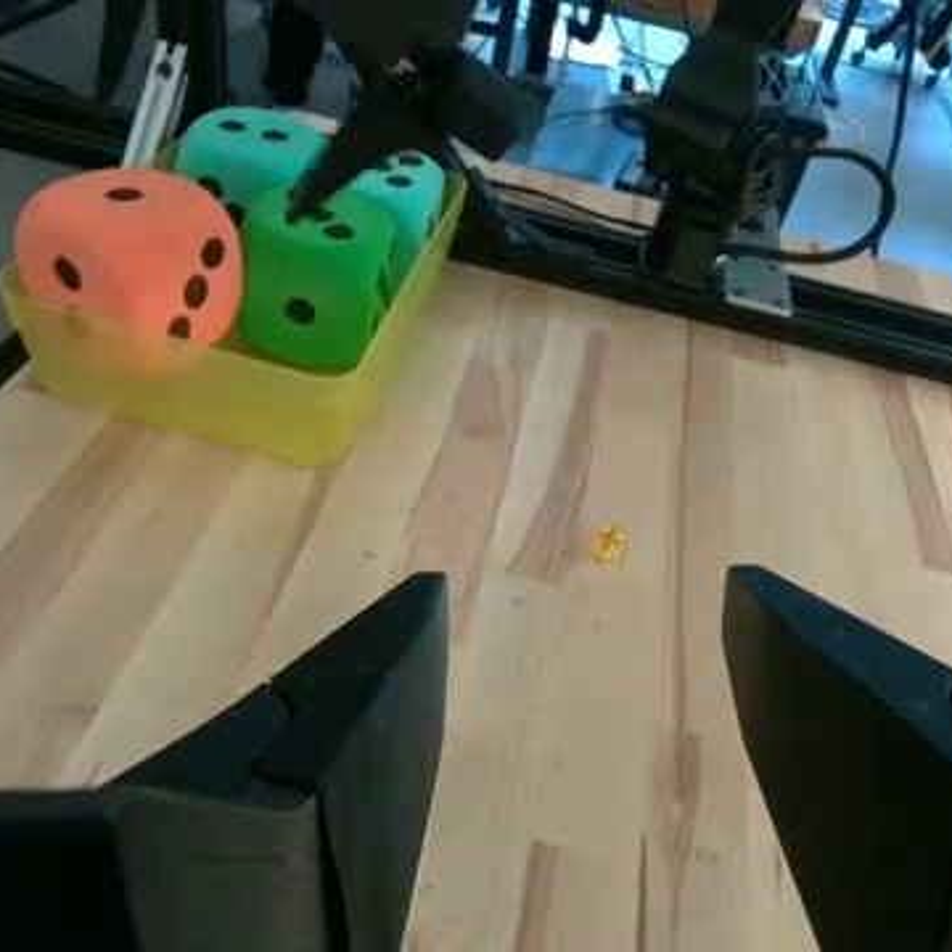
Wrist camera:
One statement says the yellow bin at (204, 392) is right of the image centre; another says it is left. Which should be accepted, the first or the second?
the second

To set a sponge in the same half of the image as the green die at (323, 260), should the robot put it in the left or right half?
left

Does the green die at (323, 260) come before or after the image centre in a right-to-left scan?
after

